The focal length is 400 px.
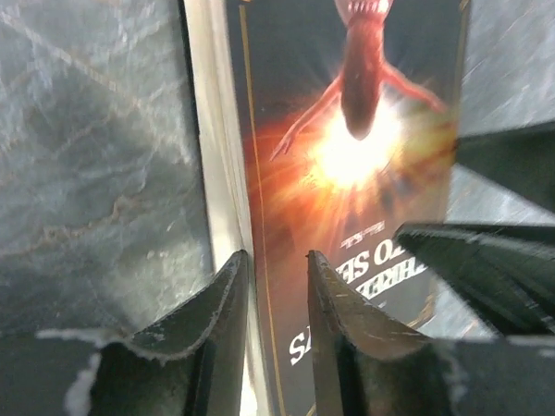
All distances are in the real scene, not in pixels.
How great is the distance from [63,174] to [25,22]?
44mm

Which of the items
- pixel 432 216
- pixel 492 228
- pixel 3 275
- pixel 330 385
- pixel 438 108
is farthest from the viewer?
pixel 432 216

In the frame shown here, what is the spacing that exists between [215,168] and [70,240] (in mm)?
55

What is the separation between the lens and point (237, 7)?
126mm

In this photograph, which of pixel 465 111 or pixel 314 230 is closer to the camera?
pixel 314 230

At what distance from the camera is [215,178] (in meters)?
0.15

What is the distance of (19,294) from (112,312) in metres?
0.03

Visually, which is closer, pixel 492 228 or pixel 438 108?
pixel 492 228

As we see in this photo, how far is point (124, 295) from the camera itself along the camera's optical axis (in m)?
0.15

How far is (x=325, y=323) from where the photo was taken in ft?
0.29

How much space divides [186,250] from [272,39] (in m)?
0.09

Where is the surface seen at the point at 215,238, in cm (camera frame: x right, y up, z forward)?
(-2.5, -1.2, 16.3)

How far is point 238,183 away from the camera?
0.14 metres

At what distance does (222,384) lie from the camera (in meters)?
0.08

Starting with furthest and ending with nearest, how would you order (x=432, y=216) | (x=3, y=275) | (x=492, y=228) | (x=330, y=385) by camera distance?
(x=432, y=216) > (x=492, y=228) > (x=3, y=275) > (x=330, y=385)

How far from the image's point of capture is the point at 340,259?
0.19 meters

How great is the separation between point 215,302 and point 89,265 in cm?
6.9

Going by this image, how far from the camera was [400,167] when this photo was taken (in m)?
0.20

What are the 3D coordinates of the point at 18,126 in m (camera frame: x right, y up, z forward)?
(-0.076, 0.024, 0.117)

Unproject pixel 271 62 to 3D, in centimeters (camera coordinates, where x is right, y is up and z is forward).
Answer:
(-0.2, 5.0, 13.7)

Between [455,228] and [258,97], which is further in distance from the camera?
[455,228]

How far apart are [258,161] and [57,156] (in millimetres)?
64

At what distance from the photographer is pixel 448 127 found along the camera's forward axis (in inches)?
8.41
